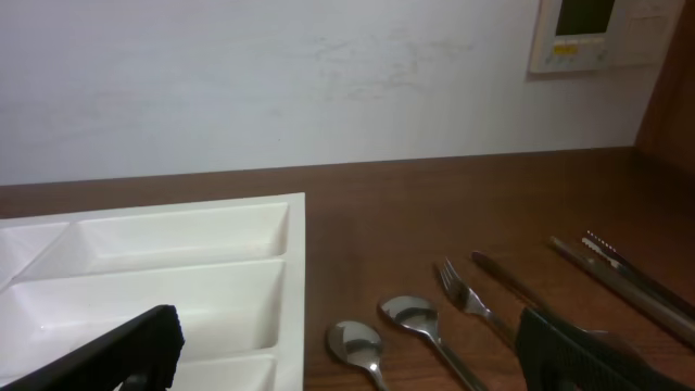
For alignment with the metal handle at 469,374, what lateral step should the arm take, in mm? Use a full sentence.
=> To line the gripper up with the metal handle at 469,374, it needs to move 94mm to the right.
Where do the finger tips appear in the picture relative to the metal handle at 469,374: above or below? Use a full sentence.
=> In the picture, the finger tips are above the metal handle at 469,374.
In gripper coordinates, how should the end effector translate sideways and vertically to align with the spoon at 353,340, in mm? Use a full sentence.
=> To center the spoon at 353,340 on the tool axis, the gripper moves 7mm to the right and 162mm down.
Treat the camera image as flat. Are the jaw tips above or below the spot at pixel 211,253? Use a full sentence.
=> In the camera image, the jaw tips are below the spot at pixel 211,253.
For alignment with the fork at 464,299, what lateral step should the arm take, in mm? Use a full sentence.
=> To line the gripper up with the fork at 464,299, it needs to move 110mm to the right.
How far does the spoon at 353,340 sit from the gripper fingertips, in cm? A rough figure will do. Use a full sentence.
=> Distance from the claw tips to the spoon at 353,340 is estimated at 22cm.
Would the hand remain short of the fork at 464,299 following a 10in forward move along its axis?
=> No.
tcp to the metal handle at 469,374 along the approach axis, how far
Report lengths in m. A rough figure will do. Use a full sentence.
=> The along-axis distance from the fingertips to the metal handle at 469,374 works out to 0.11m.
